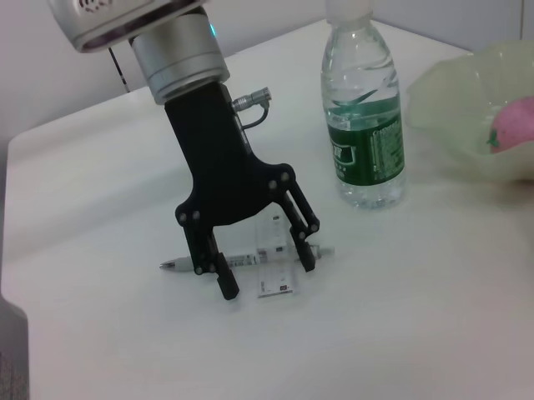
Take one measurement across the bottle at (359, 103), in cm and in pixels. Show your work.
True size ≈ 5.7 cm
Edges: (324, 106), (399, 100)
Size in the image = √((399 - 324)² + (106 - 100)²) = 75 px
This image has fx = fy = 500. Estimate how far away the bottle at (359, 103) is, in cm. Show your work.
Distance = focal length × true size / size in the image = 500 × 5.7 / 75 = 38.0 cm
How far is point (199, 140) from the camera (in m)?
0.33
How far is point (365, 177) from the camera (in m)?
0.41
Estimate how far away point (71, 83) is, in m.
0.79
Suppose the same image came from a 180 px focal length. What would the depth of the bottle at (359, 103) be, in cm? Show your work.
Distance = focal length × true size / size in the image = 180 × 5.7 / 75 = 13.7 cm
